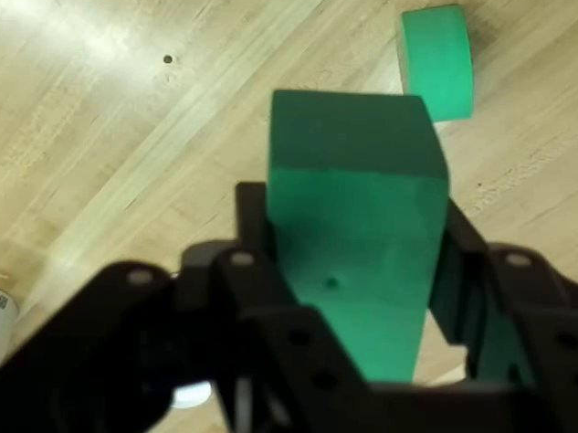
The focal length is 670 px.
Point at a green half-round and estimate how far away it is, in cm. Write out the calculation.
Location: (439, 61)
Endpoints: (429, 8), (442, 122)
Apparent span = √((442 - 429)² + (122 - 8)²) = 115 px
Real span ≈ 7.3 cm
Depth = focal length × real span / apparent span = 670 × 7.3 / 115 = 42.5 cm
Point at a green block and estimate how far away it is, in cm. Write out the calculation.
Location: (363, 260)
Endpoints: (273, 233), (441, 240)
Apparent span = √((441 - 273)² + (240 - 233)²) = 168 px
Real span ≈ 3.6 cm
Depth = focal length × real span / apparent span = 670 × 3.6 / 168 = 14.4 cm
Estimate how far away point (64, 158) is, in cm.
53.4
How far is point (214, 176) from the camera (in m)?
0.531
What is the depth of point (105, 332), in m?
0.102
